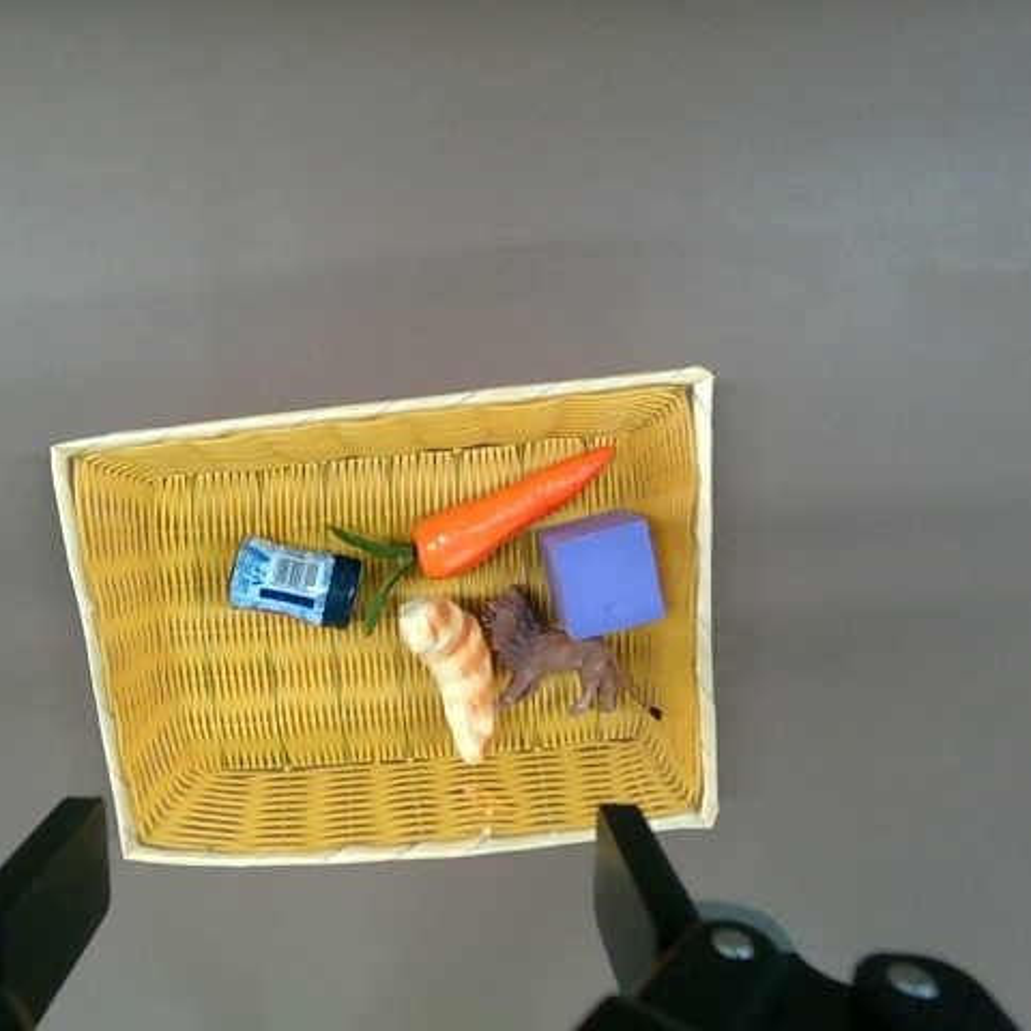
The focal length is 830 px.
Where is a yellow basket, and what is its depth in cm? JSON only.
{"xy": [269, 739], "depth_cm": 58.0}
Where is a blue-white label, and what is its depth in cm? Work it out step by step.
Pixel: (278, 578)
Endpoints: (235, 569), (327, 589)
Size in pixels = √((327 - 235)² + (589 - 569)²) = 94 px
Real size ≈ 5.8 cm
Distance from the camera = focal length × real size / size in pixels = 830 × 5.8 / 94 = 51.2 cm
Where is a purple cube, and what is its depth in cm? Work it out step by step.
Pixel: (598, 557)
Endpoints: (551, 584), (654, 562)
Size in pixels = √((654 - 551)² + (584 - 562)²) = 105 px
Real size ≈ 6.2 cm
Distance from the camera = focal length × real size / size in pixels = 830 × 6.2 / 105 = 49.0 cm
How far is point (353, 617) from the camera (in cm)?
55.9
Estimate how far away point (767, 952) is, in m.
0.102
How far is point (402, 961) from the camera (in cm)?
60.9
